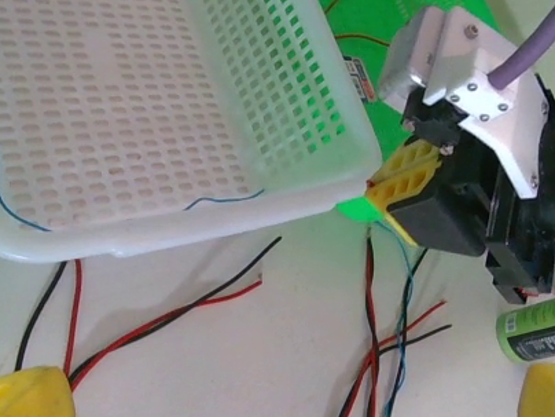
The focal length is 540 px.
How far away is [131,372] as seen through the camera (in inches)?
13.15

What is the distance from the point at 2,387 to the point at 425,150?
0.242 metres

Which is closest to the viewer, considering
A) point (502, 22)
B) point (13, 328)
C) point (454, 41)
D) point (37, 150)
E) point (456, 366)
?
point (454, 41)

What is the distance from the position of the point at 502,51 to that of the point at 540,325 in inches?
14.02

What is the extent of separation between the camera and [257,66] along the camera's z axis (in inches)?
16.94

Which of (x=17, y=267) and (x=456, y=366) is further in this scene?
(x=456, y=366)

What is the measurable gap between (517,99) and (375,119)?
33.0 cm

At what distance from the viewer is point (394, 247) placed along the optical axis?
497 mm

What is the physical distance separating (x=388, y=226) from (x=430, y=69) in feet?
1.012

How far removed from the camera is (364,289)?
1.503ft

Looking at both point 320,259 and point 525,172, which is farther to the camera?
point 320,259

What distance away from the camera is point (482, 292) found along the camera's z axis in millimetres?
538

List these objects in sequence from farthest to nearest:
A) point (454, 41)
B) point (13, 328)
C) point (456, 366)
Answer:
point (456, 366), point (13, 328), point (454, 41)

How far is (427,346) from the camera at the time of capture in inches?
18.56

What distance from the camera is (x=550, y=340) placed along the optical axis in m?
0.481

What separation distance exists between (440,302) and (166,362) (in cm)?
25.7

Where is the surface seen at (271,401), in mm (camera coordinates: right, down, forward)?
(-4, 132, 375)

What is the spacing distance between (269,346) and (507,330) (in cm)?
26.0

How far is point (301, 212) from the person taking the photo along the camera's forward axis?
0.317 metres

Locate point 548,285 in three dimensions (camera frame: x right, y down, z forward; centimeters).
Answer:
(12.7, 3.6, 25.0)

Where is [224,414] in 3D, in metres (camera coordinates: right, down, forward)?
(-0.034, 0.133, 0.354)

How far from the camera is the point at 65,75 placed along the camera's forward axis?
0.381 metres

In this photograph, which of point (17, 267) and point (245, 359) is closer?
point (17, 267)
